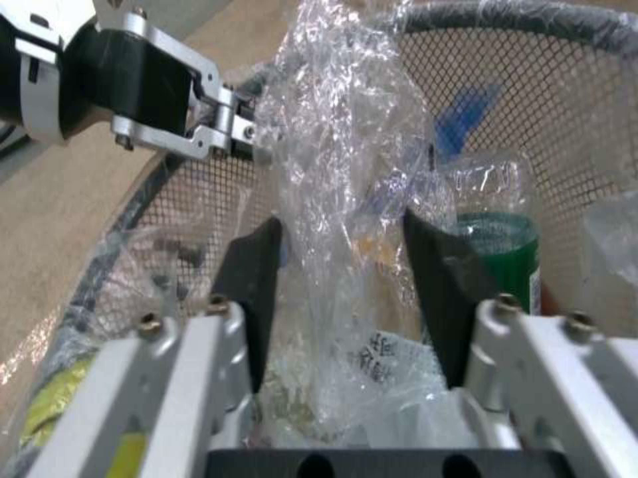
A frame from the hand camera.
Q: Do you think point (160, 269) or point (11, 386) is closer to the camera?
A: That's point (160, 269).
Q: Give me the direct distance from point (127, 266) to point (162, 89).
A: Around 3 inches, point to point.
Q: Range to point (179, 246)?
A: Maybe 7 inches.
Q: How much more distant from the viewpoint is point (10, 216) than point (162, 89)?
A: I'd say 29 inches.
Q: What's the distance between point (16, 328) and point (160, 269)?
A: Straight line: 30 inches.
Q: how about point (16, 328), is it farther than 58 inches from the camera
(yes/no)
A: no
